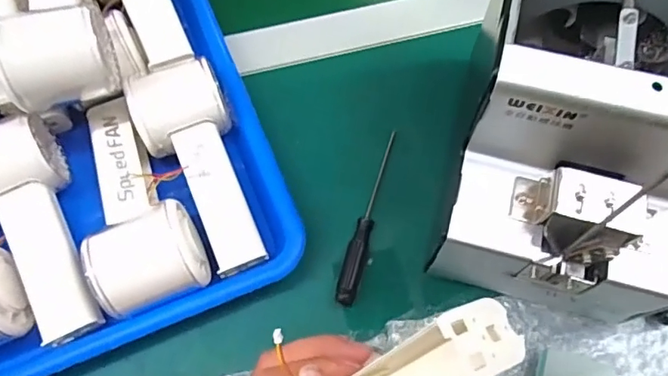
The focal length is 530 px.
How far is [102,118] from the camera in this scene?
37.1 cm

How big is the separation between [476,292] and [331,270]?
0.097m

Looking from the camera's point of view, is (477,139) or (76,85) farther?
(76,85)

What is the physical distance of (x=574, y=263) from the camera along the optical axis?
0.919ft

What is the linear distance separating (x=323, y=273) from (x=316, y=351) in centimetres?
8.5

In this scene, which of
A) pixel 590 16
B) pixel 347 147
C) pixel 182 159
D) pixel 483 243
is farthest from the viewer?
pixel 347 147

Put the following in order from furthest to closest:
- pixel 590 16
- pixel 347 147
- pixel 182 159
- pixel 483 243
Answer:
1. pixel 347 147
2. pixel 182 159
3. pixel 590 16
4. pixel 483 243

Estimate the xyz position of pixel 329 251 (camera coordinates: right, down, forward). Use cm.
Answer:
(-0.3, 4.4, 36.1)

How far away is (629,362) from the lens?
1.064ft

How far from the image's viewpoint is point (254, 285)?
1.076ft

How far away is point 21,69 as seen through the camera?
31.0cm

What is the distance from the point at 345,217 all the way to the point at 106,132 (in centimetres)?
17.5

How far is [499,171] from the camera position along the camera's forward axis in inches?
11.64

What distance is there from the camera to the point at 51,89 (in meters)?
0.338

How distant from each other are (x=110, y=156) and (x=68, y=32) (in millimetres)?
85

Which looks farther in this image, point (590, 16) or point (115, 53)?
point (115, 53)

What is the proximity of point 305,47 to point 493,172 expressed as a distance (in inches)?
7.79

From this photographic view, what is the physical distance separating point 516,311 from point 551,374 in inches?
1.69

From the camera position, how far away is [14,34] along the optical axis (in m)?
0.308

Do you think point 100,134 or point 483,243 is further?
point 100,134

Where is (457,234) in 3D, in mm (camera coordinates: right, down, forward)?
(66, 25, 283)

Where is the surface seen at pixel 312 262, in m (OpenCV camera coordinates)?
(-0.015, 0.050, 0.358)

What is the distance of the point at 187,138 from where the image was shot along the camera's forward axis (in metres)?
0.351
